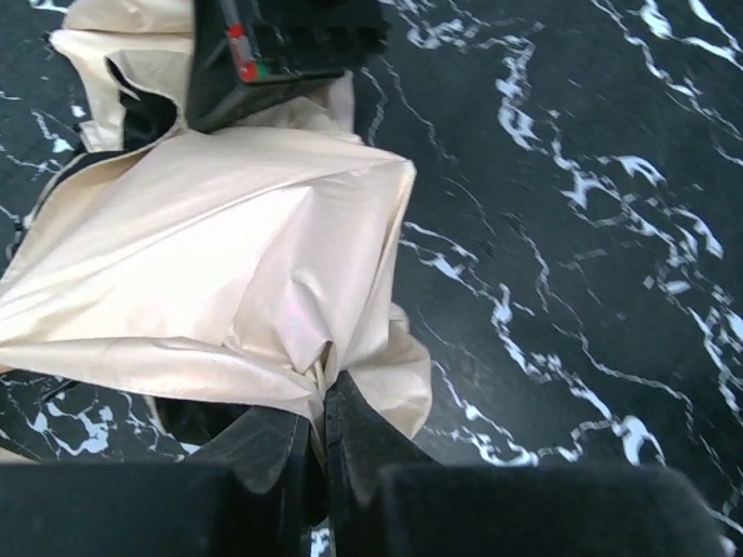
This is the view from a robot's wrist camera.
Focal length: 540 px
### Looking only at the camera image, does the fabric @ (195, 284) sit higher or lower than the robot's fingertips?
higher

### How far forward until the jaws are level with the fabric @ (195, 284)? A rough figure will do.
about 2 centimetres

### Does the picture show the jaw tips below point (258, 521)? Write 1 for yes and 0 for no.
0

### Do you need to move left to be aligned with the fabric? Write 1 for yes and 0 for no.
1

